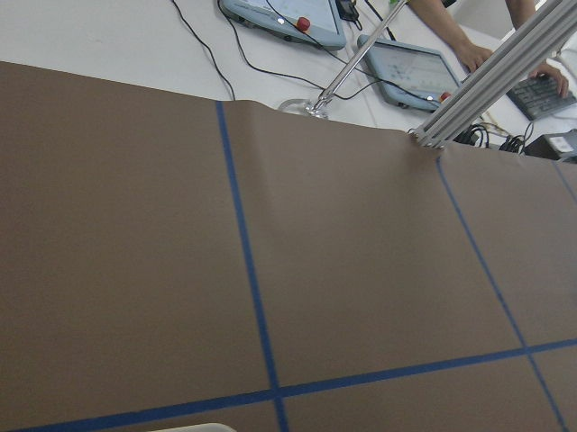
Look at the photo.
Pixel (66,325) appears at a camera distance of 0.371 meters.
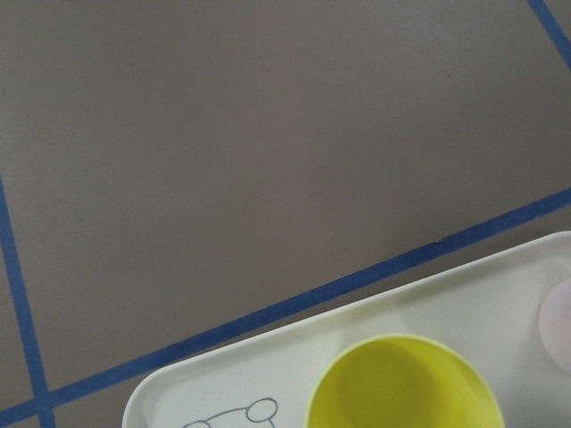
Pixel (153,390) appears at a camera distance of 0.247 meters.
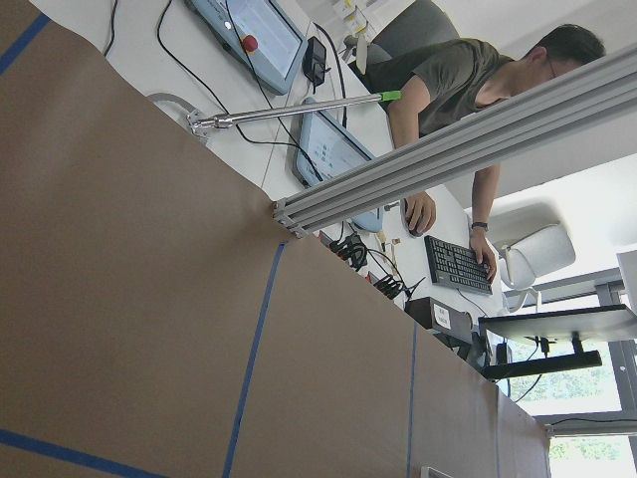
Pixel (14,35) appears at a camera distance of 0.472 meters.
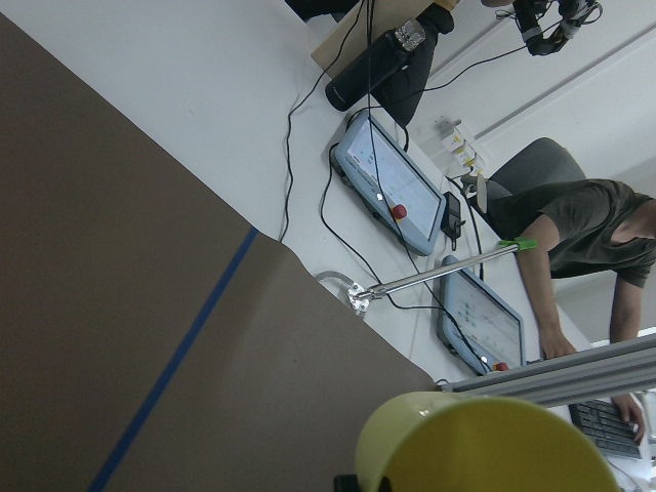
Pixel (331,173) appears at a camera distance of 0.909 meters.
